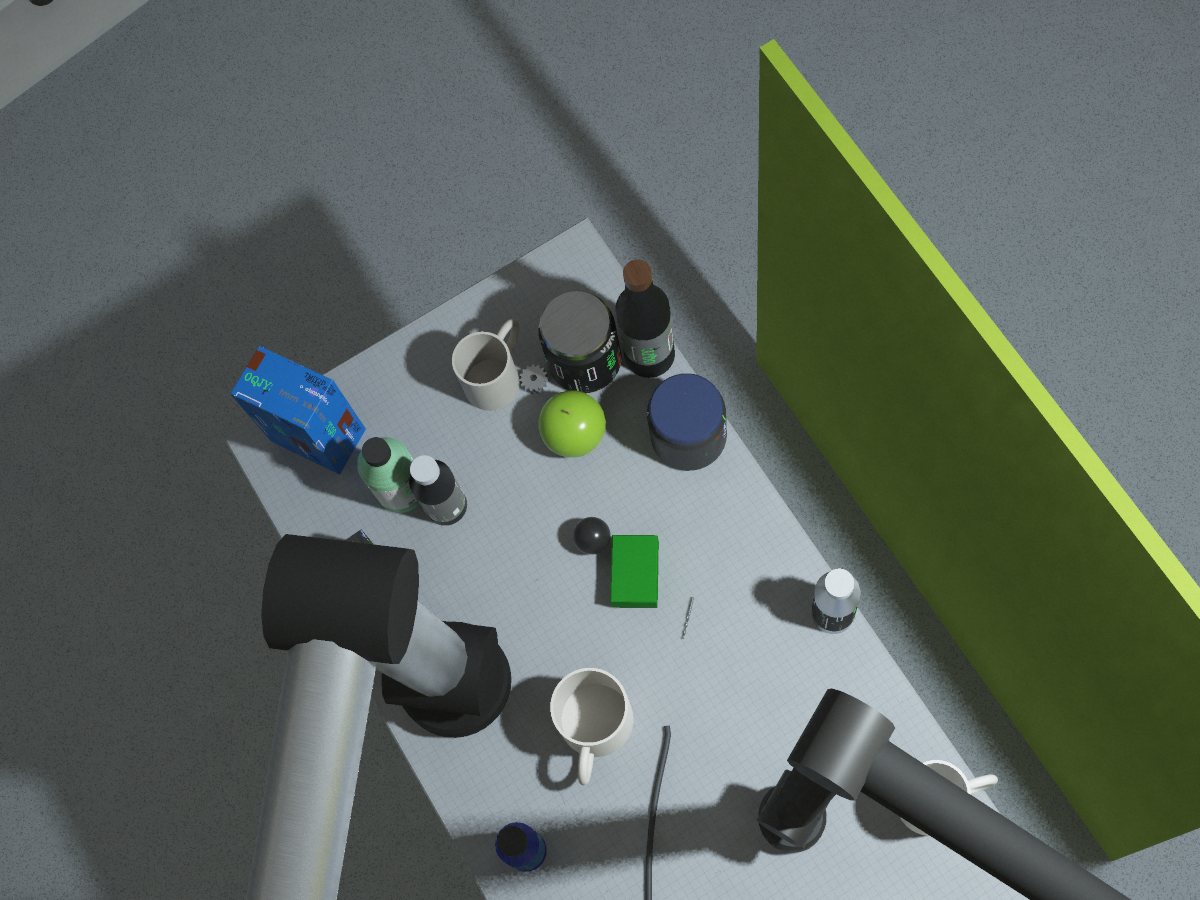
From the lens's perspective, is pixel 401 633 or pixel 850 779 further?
pixel 401 633

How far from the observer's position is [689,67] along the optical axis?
3.041 m

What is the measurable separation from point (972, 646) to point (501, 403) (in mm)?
1027

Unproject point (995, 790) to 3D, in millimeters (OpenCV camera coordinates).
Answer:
(624, 537, 2580)

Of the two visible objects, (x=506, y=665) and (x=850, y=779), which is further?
(x=506, y=665)

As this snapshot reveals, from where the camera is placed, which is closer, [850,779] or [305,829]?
[850,779]

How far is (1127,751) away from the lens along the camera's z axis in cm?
213.3

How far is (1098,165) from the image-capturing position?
2.906m

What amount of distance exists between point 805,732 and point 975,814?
0.458ft

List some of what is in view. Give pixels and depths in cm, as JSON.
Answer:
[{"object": "bottle", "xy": [520, 847], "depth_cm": 165.6}, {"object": "gear", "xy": [537, 382], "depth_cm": 193.0}]

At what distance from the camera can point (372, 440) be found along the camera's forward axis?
1.783 meters

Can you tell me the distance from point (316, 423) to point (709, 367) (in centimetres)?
117.3

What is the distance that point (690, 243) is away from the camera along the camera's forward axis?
2.927 meters

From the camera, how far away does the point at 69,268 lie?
3.020 m

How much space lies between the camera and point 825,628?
1.797m

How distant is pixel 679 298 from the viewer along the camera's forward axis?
289.5cm

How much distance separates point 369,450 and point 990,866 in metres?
0.853

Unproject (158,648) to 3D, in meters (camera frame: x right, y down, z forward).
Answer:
(-0.748, 0.336, 2.774)
